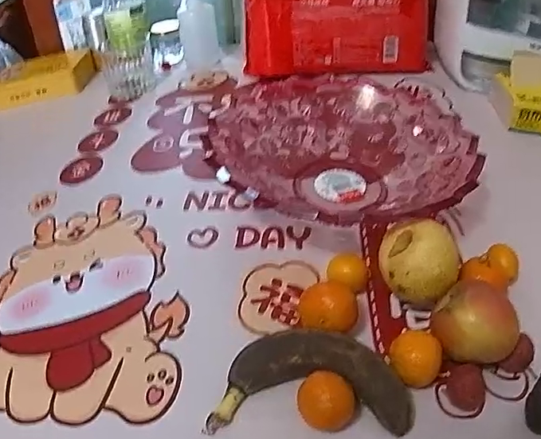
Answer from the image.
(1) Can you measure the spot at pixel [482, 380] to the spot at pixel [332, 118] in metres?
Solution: 0.365 m
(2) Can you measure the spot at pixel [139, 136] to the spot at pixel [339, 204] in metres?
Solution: 0.296 m
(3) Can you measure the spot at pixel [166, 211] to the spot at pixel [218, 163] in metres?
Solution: 0.096 m
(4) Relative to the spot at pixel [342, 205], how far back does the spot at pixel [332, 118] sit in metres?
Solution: 0.087 m
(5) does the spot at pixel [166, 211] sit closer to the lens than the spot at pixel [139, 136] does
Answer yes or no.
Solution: yes
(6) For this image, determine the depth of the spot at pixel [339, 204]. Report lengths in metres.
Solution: 0.498 m
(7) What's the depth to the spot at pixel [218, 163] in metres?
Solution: 0.446 m
